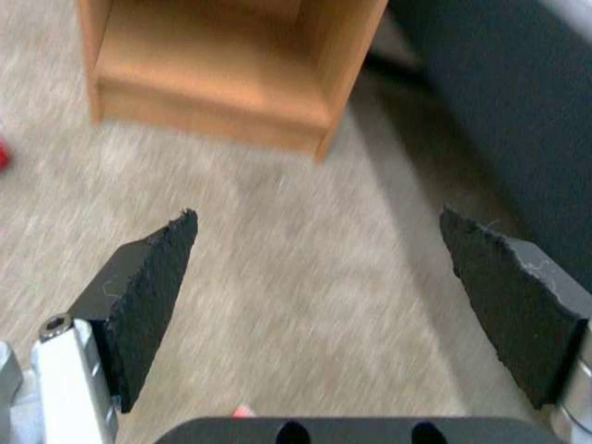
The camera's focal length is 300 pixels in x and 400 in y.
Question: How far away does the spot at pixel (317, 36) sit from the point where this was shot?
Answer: 22.5 in.

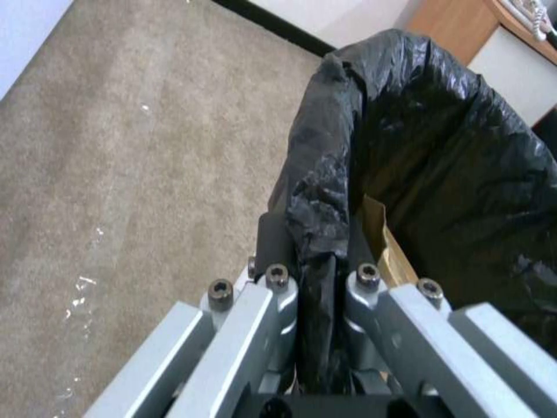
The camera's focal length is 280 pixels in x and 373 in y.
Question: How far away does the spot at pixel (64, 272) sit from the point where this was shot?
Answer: 18.1 in.

